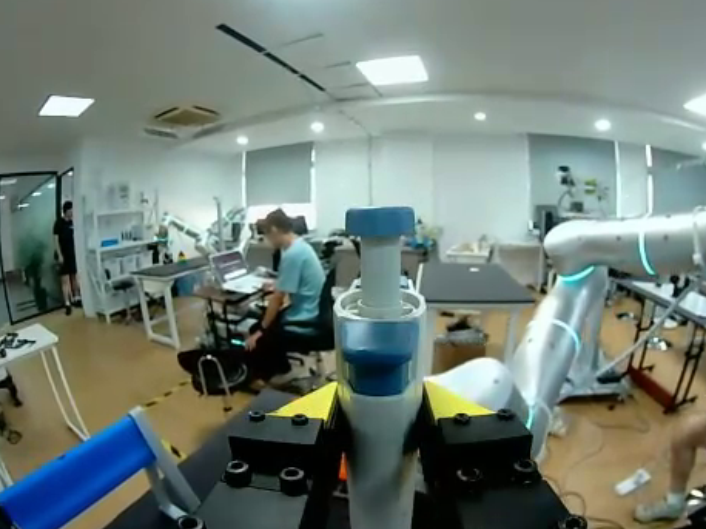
The depth of pixel (252, 290) is 7 feet.
The estimated depth of pixel (119, 369) from the camera is 8 feet.
In the depth comparison of pixel (470, 298) and pixel (113, 353), the closer one is pixel (470, 298).
The depth of pixel (547, 136) is 14 feet.
The straight-line distance between pixel (386, 156) and pixel (252, 290) is 12 feet.
In this image, the depth of pixel (329, 171) is roughly 18 feet.
From the lens, pixel (386, 156) is about 17 feet away.
